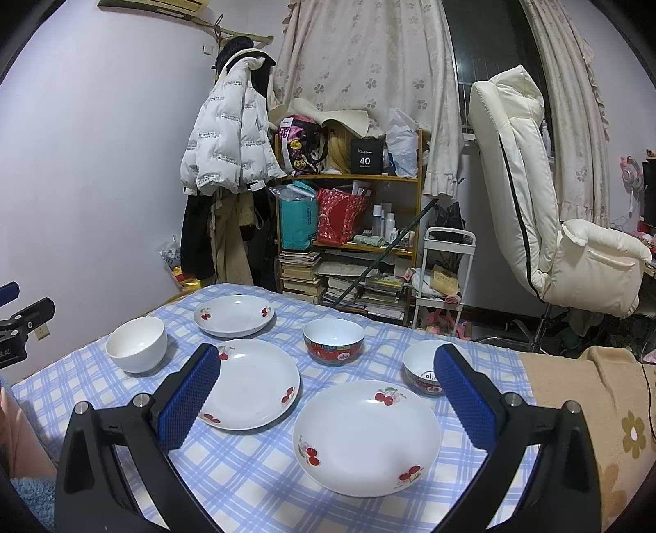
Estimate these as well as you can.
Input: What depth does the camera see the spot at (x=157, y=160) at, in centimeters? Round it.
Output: 107 cm.
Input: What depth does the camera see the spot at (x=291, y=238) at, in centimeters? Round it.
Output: 120 cm.
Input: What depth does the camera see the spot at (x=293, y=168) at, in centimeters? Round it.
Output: 113 cm.
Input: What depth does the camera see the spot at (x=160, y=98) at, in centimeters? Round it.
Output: 94 cm.
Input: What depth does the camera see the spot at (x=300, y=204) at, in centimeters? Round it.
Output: 111 cm.
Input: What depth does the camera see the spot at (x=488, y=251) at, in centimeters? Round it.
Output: 117 cm.
